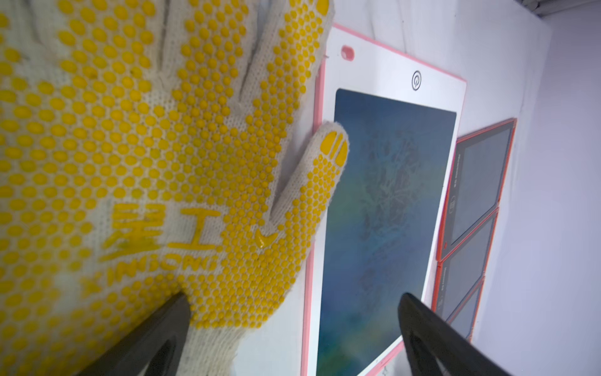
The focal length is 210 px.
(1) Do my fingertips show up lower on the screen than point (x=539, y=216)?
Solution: Yes
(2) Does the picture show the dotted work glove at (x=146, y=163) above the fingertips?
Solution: Yes
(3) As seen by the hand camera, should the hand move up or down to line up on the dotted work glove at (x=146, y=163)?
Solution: Up
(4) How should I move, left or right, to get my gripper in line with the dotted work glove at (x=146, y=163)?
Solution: Left
